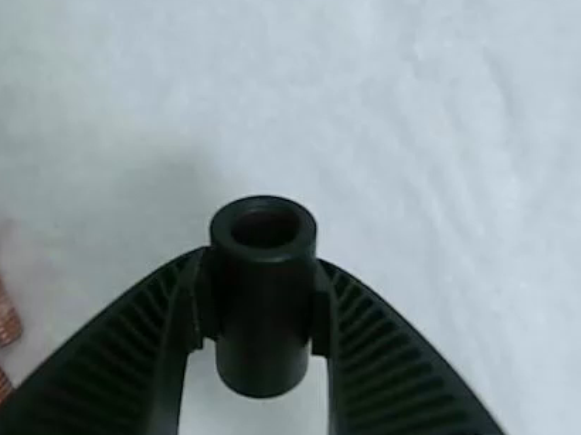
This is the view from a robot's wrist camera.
how far away is pixel (89, 350) from the camera in this shot
Tell me briefly.
Answer:
I'd say 10.0 cm.
From pixel (547, 64), how far is pixel (152, 132)? Tell me briefly.
Answer:
Roughly 9.0 cm.
How far back from the lens is pixel (251, 235)? Tell me briefly.
Answer:
I'd estimate 13.1 cm.
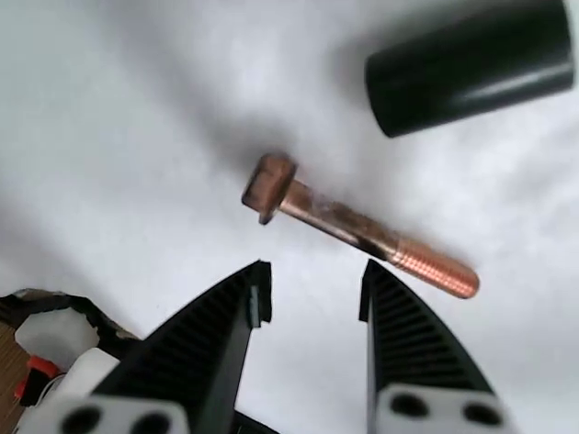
how far away is pixel (21, 102) from the camera in this shot
Tell me briefly.
Answer:
I'd say 13.8 cm.
From pixel (575, 139), how far is pixel (120, 151)? Tell me briefly.
Answer:
Roughly 13.1 cm.
How far back from the lens is pixel (143, 114)? Tell me briefly.
Answer:
I'd estimate 12.7 cm.
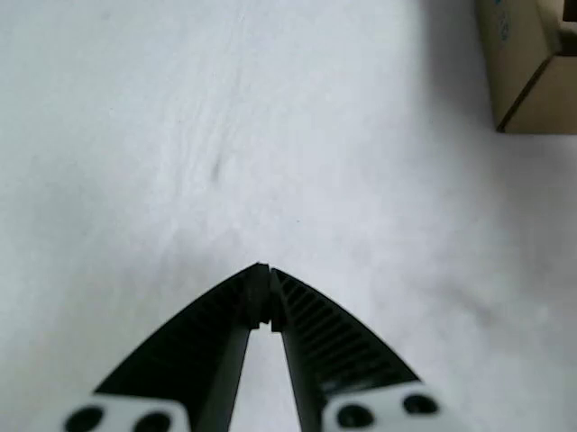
how far away is pixel (475, 222) from the camera in this shot
Tell me briefly.
Answer:
I'd say 18.1 cm.
From pixel (475, 222), how far is pixel (555, 40)? Tell me briefly.
Answer:
Roughly 7.7 cm.
How far back from the lens is pixel (555, 40)? Tell me briefly.
Answer:
I'd estimate 15.5 cm.
